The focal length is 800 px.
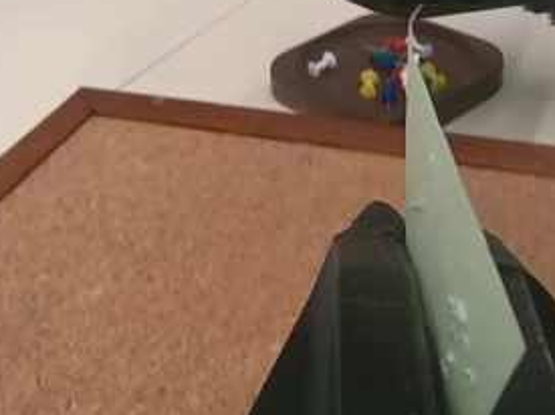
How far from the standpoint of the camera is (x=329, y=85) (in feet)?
1.140

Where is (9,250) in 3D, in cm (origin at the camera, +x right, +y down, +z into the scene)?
(-9.0, 1.4, 27.6)

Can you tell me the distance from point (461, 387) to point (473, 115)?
0.908 ft

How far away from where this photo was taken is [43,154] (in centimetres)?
32.0

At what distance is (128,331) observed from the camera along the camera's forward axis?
237 millimetres

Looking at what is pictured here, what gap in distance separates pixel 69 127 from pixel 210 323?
137mm

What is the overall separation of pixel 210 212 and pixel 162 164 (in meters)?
0.040

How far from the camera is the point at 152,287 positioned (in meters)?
0.252

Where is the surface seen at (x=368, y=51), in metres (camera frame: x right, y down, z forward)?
(0.043, -0.073, 0.365)

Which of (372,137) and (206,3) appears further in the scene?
(206,3)

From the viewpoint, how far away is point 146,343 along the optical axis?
232 millimetres

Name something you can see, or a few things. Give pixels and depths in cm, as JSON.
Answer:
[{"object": "green note", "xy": [449, 264], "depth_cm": 7.6}]

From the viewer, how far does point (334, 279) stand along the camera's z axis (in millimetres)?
75

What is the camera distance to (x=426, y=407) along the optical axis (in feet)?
0.204

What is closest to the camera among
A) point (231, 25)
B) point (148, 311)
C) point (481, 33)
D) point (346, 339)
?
point (346, 339)

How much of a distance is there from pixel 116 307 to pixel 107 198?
0.196ft

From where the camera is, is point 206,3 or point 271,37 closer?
point 271,37

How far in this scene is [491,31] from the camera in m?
0.390
